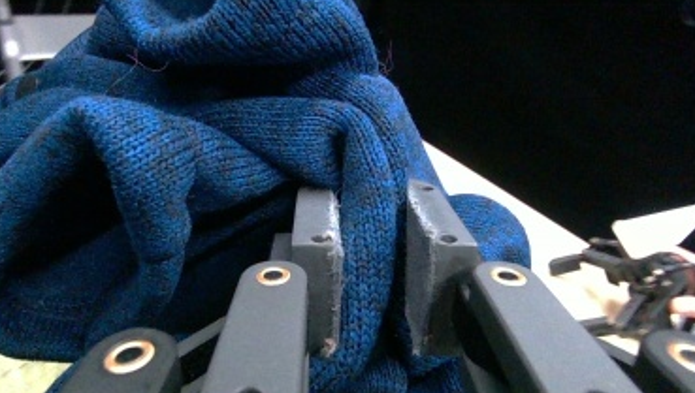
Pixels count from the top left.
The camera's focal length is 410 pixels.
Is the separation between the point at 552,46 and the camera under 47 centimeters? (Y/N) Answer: N
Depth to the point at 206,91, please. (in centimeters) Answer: Estimated at 10.6 centimeters.
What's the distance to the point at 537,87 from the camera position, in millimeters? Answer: Depth: 957 millimeters.
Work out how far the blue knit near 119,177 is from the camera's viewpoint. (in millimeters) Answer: The blue knit near 119,177 sits about 74 millimeters away.
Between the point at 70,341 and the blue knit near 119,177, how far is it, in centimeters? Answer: That's roughly 4.9 centimeters.
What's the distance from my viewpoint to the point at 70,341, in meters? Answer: About 0.095 meters from the camera.
